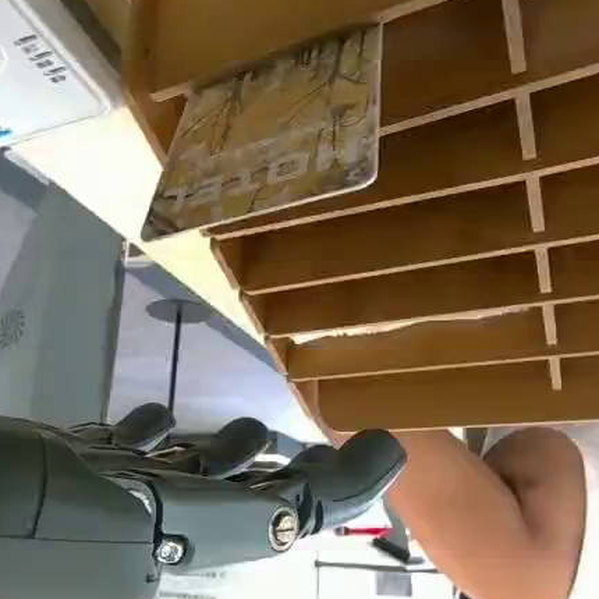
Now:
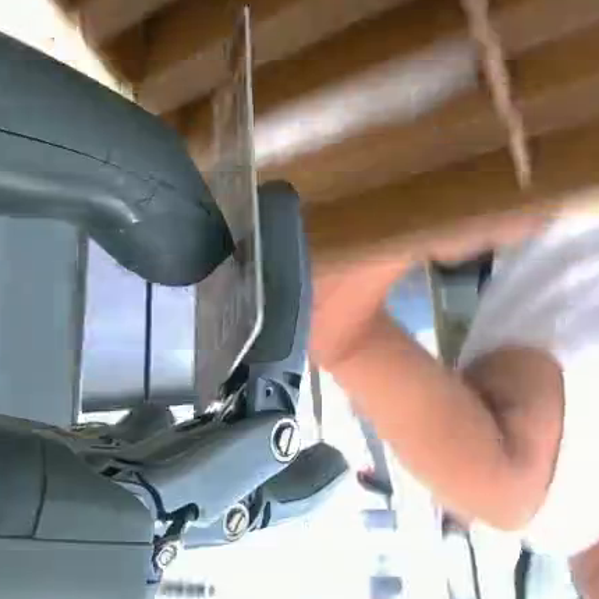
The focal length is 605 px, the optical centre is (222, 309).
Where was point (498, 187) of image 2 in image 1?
[538, 387]
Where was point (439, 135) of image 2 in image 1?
[491, 351]
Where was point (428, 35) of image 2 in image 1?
[487, 281]
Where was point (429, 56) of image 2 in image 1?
[487, 298]
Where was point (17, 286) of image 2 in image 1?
[57, 334]
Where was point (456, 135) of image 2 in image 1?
[505, 353]
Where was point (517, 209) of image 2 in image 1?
[554, 411]
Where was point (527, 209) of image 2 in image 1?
[563, 412]
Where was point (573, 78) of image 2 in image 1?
out of view
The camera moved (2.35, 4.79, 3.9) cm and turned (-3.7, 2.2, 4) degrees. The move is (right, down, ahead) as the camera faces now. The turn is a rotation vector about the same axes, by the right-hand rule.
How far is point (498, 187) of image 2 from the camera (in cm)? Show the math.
Match in image 1: (538, 387)
Lens distortion: small
With the camera's turn undone = (538, 387) rotated by (3.7, -2.2, -4) degrees = (511, 326)
Shift in y = 326 − 187 = 139 px
Pixels from centre = 326 − 309 = 17 px
Depth = (focal length × move down − pixels from centre × move ahead) / shift = (605 × 4.79 − 17 × 3.9) / 139 = (2897.95 − 66.3) / 139 = 2831.65 / 139 = 20.4 cm
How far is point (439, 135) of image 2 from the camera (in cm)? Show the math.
Match in image 1: (491, 351)
Lens distortion: small
With the camera's turn undone = (491, 351) rotated by (3.7, -2.2, -4) degrees = (464, 294)
Shift in y = 294 − 135 = 159 px
Pixels from centre = 294 − 309 = -15 px
Depth = (focal length × move down − pixels from centre × move ahead) / shift = (605 × 4.79 − (-15) × 3.9) / 159 = (2897.95 − (-58.5)) / 159 = 2956.45 / 159 = 18.6 cm
